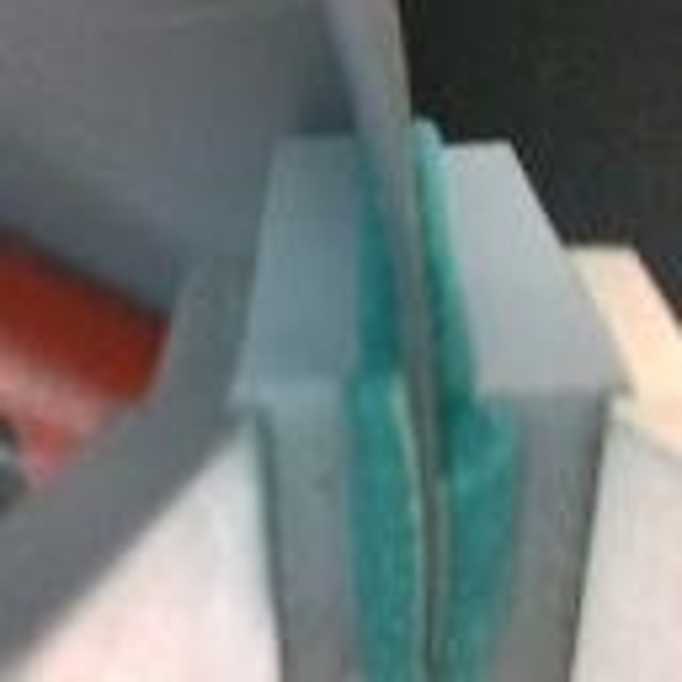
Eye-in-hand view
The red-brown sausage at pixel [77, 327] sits 0.128 m from the camera.
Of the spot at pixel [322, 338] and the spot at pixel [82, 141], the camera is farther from the spot at pixel [82, 141].
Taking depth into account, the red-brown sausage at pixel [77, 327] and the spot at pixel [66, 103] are 0.040 m apart.
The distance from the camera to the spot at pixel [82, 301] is 0.128 m.
